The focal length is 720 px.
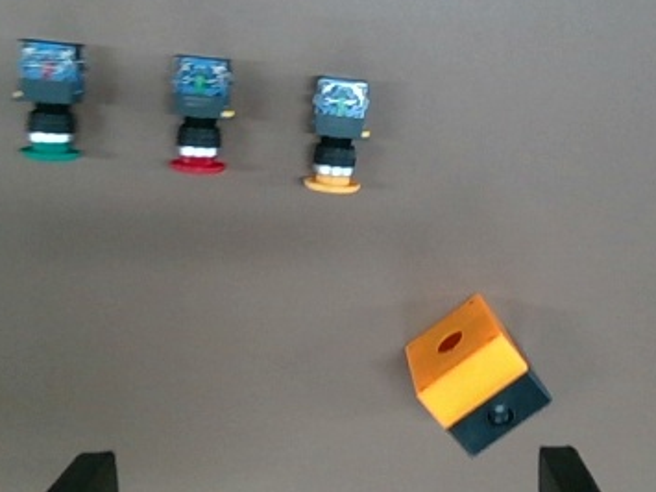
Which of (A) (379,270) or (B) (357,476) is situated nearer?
(A) (379,270)

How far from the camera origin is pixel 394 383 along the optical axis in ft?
1.868

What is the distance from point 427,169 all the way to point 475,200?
4.4cm

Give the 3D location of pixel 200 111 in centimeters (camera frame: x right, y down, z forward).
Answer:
(-8.3, -8.9, 47.3)

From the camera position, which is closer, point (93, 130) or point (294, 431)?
point (93, 130)

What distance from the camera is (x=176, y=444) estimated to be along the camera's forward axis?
0.583 metres

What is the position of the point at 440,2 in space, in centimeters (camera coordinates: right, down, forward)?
(7.8, -16.7, 47.9)

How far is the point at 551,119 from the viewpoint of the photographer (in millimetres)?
505

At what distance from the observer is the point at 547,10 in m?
0.480

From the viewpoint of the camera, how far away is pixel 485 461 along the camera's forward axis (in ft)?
1.945

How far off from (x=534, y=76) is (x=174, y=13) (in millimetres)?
254

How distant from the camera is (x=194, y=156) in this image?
48.5cm

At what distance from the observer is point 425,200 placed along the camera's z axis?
523mm

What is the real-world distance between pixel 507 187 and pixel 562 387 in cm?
17.5

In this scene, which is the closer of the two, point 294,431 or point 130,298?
point 130,298

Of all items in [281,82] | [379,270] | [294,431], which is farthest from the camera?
[294,431]

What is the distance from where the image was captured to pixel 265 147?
0.510 meters

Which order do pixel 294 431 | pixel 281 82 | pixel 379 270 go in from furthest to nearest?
pixel 294 431, pixel 379 270, pixel 281 82

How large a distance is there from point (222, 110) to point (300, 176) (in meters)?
0.077

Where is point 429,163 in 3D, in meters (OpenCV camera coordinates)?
(0.074, -0.060, 0.514)

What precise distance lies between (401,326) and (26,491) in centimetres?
32.6

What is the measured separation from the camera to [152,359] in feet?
1.836

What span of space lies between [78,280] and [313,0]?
264 millimetres
